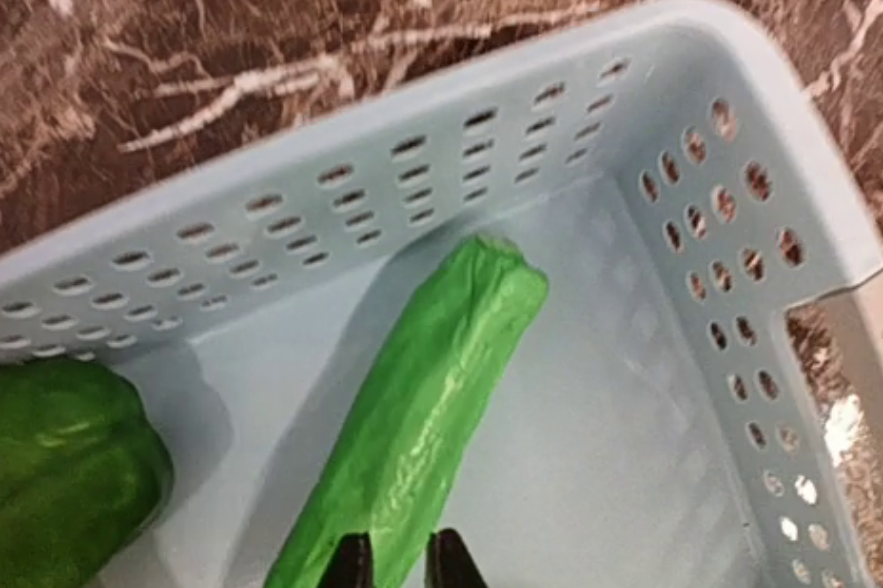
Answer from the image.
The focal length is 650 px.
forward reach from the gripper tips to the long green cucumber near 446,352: 64 millimeters
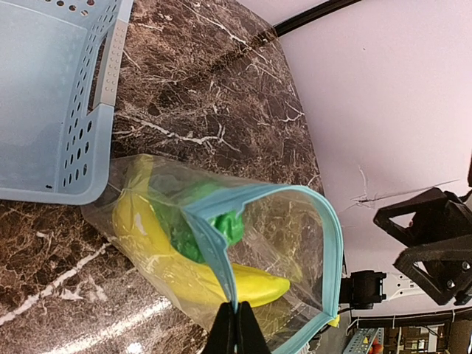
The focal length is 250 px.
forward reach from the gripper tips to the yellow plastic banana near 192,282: 40 millimeters
